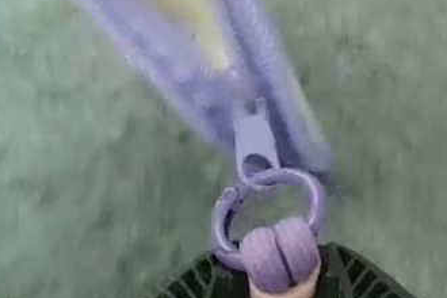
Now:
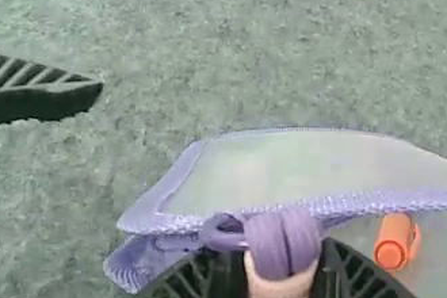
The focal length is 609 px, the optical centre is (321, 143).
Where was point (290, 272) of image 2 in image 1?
moved
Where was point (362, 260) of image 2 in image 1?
on the gripper
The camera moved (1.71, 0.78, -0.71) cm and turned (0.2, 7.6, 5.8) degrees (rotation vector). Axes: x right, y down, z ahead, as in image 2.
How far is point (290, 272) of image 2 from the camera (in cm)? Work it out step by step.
Match in image 1: it moved, so can't triangulate
Depth ≈ 12.4 cm
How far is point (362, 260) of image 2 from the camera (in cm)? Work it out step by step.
Match in image 1: it moves with the camera, so can't triangulate
Depth ≈ 12.1 cm
